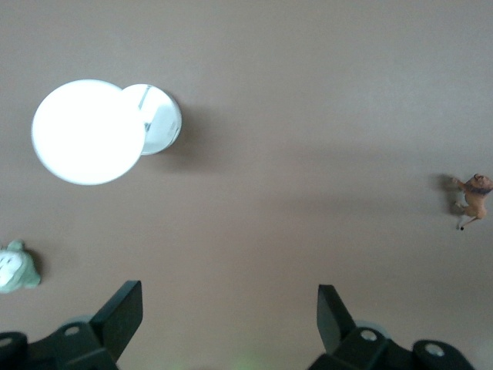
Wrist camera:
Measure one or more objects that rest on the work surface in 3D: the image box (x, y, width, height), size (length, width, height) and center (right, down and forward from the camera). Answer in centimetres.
- white round lamp: [32, 79, 150, 106]; [12.4, 11.4, 23.7]; [-17.3, -8.6, 43.4] cm

